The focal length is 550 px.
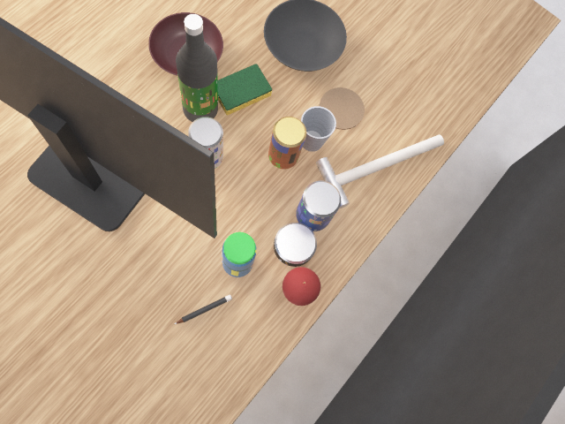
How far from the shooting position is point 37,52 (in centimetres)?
65.0

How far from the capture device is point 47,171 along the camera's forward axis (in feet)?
3.626

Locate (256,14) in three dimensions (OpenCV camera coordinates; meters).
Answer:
(-0.061, -0.459, 1.277)

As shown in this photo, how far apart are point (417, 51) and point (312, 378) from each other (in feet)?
3.191

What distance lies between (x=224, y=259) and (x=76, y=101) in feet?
1.276

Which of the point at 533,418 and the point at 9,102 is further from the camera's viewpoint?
the point at 9,102

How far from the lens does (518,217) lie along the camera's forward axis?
129.7cm

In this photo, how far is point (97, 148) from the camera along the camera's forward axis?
896 mm

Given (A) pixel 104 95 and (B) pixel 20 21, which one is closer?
(A) pixel 104 95

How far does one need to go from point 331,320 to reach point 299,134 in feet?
2.670

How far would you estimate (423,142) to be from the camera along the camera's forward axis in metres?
1.197

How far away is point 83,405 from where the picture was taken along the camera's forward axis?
995 mm

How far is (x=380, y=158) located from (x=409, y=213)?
2.307ft

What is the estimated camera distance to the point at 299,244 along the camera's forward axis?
1090 mm

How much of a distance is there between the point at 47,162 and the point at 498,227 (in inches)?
42.43

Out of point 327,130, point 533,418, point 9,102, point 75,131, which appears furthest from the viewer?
point 327,130

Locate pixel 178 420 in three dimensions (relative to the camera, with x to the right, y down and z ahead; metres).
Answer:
(-0.190, 0.380, 1.005)

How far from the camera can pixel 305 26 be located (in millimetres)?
1273

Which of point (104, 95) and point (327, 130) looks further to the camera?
point (327, 130)

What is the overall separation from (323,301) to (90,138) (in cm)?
53.7

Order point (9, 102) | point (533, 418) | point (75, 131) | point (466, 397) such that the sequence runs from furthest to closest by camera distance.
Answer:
point (9, 102), point (75, 131), point (466, 397), point (533, 418)

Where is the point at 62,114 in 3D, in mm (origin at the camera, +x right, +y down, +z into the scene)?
(-335, -148, 835)

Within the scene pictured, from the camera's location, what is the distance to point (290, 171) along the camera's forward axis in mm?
1171
